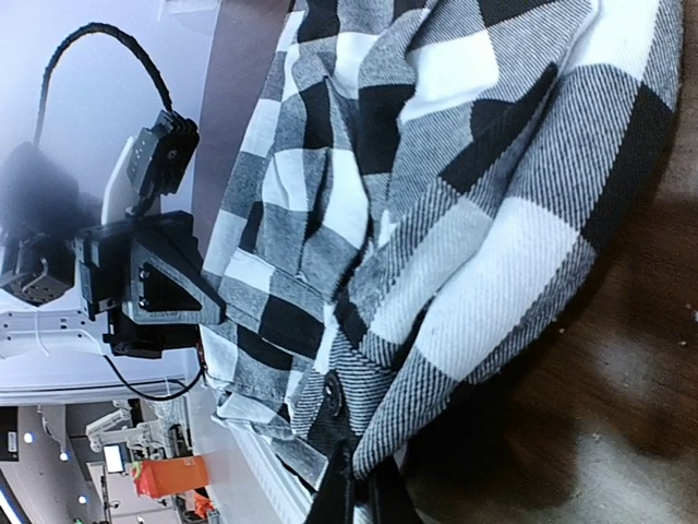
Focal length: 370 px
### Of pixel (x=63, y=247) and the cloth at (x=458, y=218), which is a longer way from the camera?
pixel (x=63, y=247)

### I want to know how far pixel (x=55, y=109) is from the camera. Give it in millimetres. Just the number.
468

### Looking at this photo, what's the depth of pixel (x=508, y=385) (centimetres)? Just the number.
12.3

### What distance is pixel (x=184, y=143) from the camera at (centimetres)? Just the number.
21.2

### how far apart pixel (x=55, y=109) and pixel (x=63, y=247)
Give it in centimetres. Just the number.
42.1

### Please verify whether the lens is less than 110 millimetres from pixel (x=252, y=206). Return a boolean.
False

